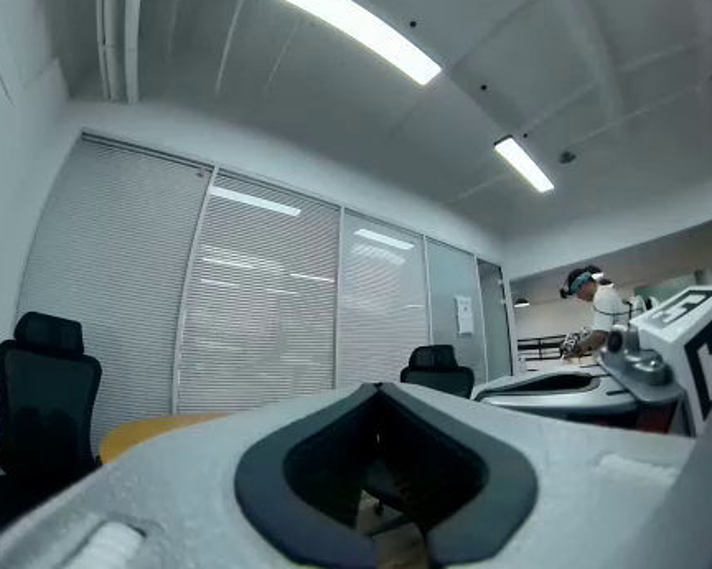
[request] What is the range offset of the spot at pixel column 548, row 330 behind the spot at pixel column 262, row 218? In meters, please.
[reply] 3.15 metres.
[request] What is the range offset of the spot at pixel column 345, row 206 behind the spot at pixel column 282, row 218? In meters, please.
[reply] 0.32 metres.
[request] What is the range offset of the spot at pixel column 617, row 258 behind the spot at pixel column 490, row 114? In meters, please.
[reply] 0.44 metres.
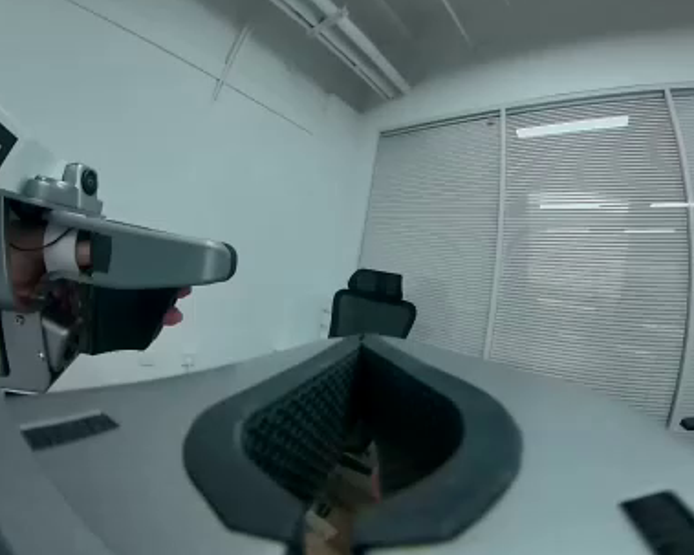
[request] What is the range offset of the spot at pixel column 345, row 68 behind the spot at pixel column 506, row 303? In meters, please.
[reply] 0.62 metres.
